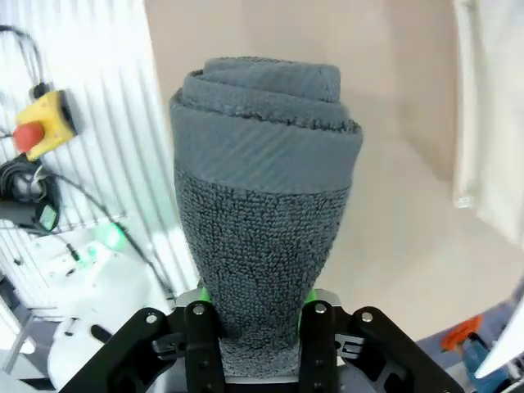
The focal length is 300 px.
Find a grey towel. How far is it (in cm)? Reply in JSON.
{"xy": [268, 141], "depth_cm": 7.3}
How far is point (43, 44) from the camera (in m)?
0.318
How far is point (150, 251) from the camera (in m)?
0.485
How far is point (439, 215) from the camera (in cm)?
33.4
